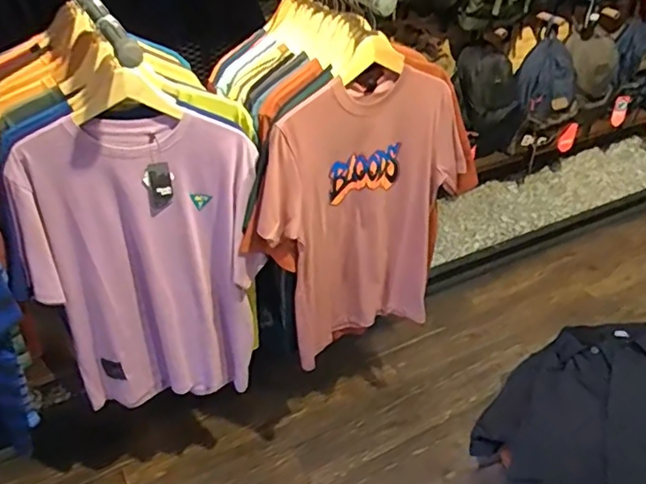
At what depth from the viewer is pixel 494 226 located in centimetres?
242.0

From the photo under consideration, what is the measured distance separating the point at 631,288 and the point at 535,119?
74.4cm

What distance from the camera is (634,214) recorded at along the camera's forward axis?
2.544m

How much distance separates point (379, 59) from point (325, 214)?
1.150 ft

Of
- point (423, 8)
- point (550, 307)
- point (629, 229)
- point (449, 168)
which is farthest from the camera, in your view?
point (629, 229)

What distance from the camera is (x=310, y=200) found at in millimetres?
1222

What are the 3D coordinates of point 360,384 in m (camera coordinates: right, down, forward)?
(0.122, 0.471, 1.890)

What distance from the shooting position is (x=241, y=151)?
1084 millimetres

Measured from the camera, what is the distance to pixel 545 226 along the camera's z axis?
8.008 feet

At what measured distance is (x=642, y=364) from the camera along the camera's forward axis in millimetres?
1093

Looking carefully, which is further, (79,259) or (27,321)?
(27,321)

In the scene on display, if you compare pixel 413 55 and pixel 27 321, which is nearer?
pixel 413 55

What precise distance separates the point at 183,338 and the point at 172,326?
0.144ft

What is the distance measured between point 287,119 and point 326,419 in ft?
3.417

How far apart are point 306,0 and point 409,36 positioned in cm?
80.3

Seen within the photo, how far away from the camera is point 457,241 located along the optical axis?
232.9cm

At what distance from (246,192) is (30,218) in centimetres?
42.9

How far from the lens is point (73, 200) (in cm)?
111.4

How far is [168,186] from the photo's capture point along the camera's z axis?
1.114 meters

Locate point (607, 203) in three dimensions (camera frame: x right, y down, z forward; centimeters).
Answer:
(127.0, -17.1, 256.2)

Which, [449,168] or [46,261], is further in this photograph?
[449,168]

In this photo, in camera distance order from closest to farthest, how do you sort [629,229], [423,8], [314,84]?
1. [314,84]
2. [423,8]
3. [629,229]

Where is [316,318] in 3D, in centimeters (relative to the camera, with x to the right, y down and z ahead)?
(-1.5, 18.7, 140.3)
